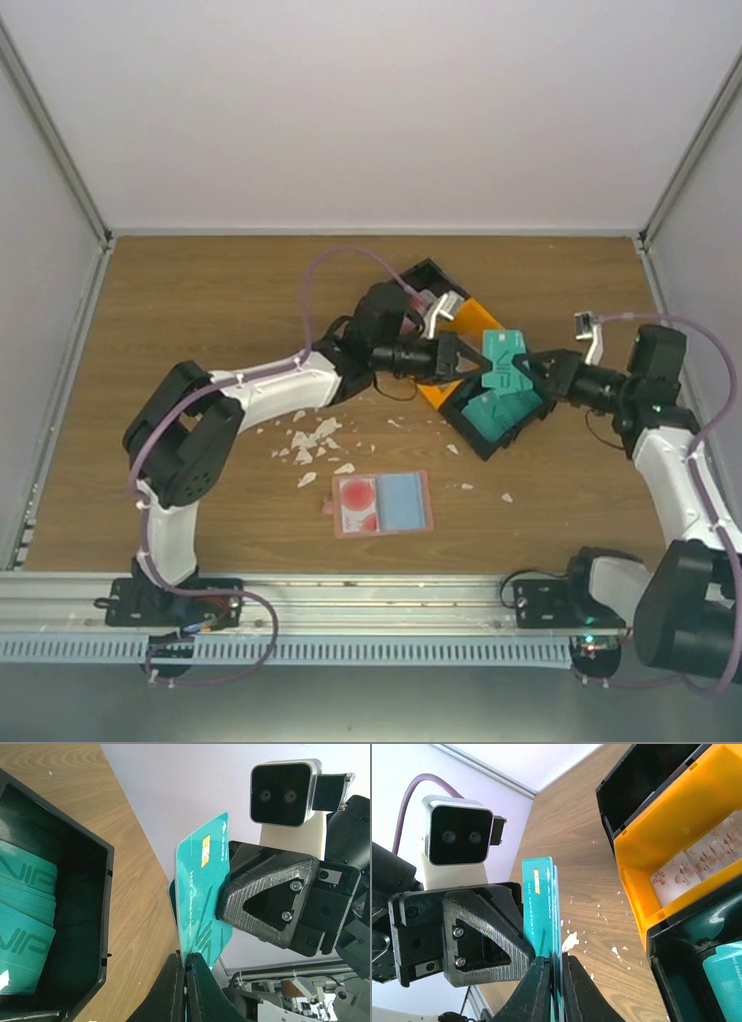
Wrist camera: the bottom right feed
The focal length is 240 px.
Tell me if the spot at pixel x=525, y=780 is nearer to the camera than 20in. Answer yes or no.
no
In this picture, how far from the camera is the orange bin at x=634, y=860? Use inches. Tell me briefly.
11.8in.
Estimate the real-world distance between the orange bin at x=634, y=860 and the spot at pixel x=622, y=747. Use inches. Tell me briefly.
approx 12.4in
How far from the spot at pixel x=498, y=920 is the spot at pixel x=525, y=780? Use inches. Answer in a sentence.
My estimate is 32.6in.
Distance, the spot at pixel x=523, y=842 to the spot at pixel x=704, y=920? Use inches. Tell me briefly.
About 28.2in.
How far from the spot at pixel x=418, y=943 is the spot at pixel x=562, y=856? Use inches. Tell me briefly.
~16.8in
Looking at this photo, what's the depth of the spot at pixel x=622, y=747? Use inches. Tell me briefly.
Close to 19.3in.
Is the spot at pixel x=523, y=842 or the spot at pixel x=704, y=920 the nearer one? Answer in a sentence.
Pretty sure it's the spot at pixel x=704, y=920.
